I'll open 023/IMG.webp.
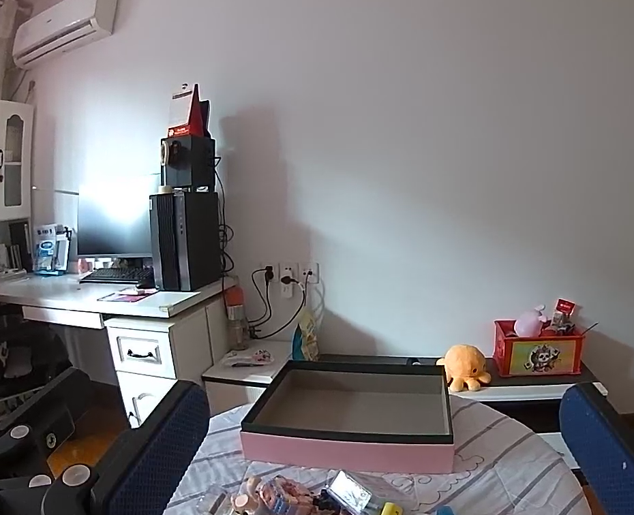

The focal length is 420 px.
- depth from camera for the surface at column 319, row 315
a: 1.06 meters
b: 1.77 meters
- b: 1.77 meters
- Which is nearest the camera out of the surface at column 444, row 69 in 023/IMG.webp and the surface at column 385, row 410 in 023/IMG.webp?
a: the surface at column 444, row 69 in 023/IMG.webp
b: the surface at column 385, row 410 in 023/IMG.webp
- b: the surface at column 385, row 410 in 023/IMG.webp
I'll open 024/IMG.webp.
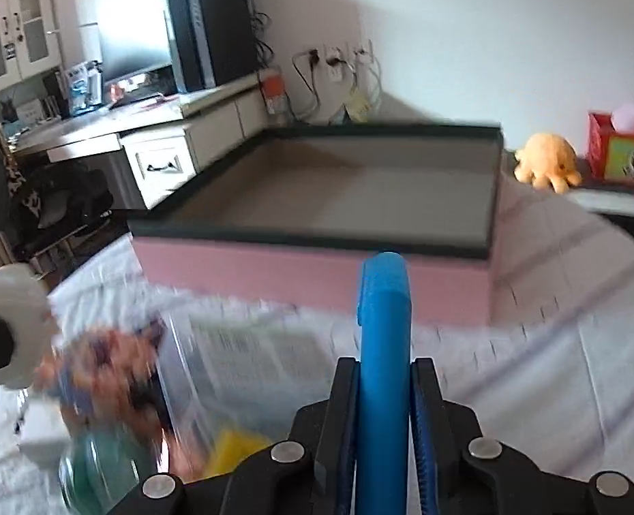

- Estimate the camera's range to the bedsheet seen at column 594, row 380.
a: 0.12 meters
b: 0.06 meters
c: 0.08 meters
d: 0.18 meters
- d: 0.18 meters
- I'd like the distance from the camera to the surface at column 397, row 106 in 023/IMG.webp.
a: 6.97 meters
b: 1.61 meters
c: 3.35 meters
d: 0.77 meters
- b: 1.61 meters
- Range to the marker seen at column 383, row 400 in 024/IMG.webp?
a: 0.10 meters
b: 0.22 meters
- a: 0.10 meters
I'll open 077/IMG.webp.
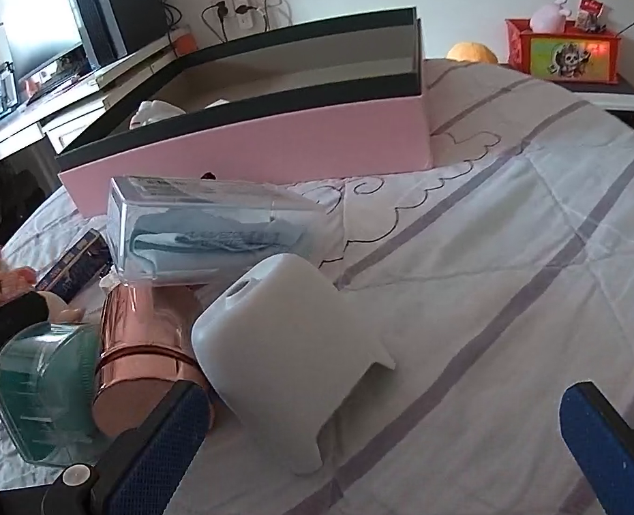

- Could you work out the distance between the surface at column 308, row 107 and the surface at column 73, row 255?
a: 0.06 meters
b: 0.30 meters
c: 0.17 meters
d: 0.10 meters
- c: 0.17 meters
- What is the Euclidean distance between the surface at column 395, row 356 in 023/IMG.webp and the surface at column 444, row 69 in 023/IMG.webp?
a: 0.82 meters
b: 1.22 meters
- b: 1.22 meters
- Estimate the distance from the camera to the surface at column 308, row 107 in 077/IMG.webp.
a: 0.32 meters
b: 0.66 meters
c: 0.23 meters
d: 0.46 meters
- c: 0.23 meters
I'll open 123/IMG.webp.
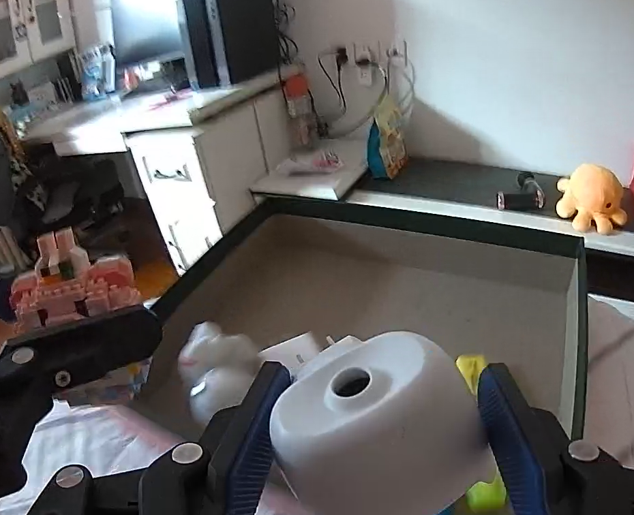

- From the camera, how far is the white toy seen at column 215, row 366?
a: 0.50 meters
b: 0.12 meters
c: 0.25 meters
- c: 0.25 meters
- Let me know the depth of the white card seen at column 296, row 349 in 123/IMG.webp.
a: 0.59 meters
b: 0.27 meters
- b: 0.27 meters
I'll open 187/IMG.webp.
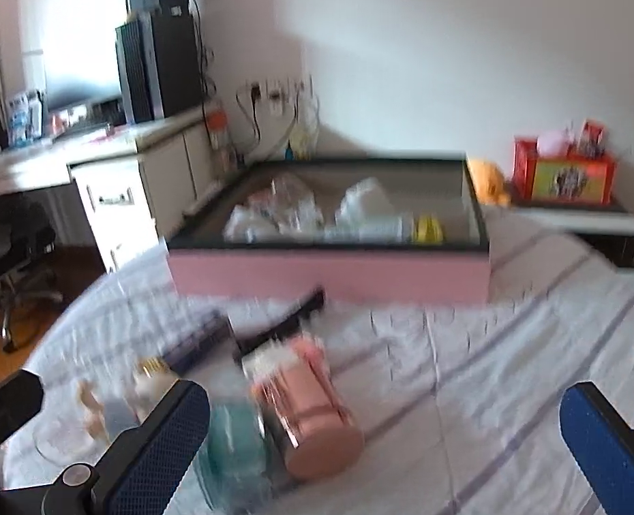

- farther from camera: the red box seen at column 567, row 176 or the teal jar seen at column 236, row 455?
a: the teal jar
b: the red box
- b: the red box
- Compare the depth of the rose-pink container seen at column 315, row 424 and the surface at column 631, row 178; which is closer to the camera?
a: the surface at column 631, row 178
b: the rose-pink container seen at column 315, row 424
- b: the rose-pink container seen at column 315, row 424
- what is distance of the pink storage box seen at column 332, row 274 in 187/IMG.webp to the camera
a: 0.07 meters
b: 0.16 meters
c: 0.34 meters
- c: 0.34 meters
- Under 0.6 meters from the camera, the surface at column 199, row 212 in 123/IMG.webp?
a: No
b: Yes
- a: No
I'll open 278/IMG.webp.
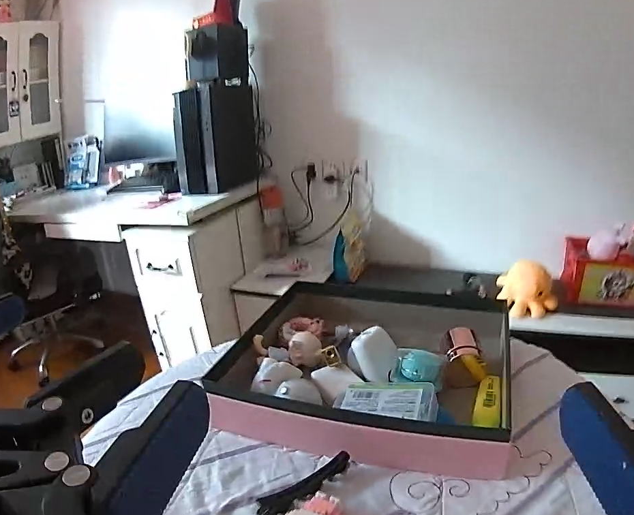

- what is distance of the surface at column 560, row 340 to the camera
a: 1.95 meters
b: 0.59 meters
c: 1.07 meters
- c: 1.07 meters
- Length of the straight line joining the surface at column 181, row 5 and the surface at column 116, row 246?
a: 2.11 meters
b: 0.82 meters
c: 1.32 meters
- c: 1.32 meters
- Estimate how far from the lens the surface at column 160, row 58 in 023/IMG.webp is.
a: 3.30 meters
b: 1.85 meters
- b: 1.85 meters
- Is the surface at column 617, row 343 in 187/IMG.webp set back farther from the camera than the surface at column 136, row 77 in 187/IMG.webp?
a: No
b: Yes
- a: No
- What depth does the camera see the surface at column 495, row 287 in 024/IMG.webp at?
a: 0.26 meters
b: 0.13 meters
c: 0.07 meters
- a: 0.26 meters
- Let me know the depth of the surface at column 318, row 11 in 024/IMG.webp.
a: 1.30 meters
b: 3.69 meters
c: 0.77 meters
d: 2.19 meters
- a: 1.30 meters
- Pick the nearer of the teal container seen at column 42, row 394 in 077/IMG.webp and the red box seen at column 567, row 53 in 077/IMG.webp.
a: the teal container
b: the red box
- a: the teal container
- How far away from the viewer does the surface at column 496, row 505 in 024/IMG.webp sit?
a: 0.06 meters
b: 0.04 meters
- a: 0.06 meters
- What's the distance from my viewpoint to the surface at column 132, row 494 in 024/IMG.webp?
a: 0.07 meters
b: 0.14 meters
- a: 0.07 meters
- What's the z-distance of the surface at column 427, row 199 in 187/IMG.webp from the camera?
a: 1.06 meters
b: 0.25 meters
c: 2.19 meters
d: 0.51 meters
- d: 0.51 meters
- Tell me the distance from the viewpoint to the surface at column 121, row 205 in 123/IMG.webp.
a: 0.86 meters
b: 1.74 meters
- b: 1.74 meters
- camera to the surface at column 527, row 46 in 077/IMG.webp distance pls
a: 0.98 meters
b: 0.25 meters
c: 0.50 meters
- a: 0.98 meters
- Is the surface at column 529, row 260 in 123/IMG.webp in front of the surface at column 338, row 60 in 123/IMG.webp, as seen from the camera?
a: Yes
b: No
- a: Yes
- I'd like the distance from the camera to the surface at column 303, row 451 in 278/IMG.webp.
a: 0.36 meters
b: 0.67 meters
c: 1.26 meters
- a: 0.36 meters
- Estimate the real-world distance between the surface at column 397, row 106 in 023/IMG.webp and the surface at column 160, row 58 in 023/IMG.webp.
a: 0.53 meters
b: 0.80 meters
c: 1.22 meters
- c: 1.22 meters
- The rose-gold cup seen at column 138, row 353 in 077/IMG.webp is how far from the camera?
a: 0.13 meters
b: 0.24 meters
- a: 0.13 meters
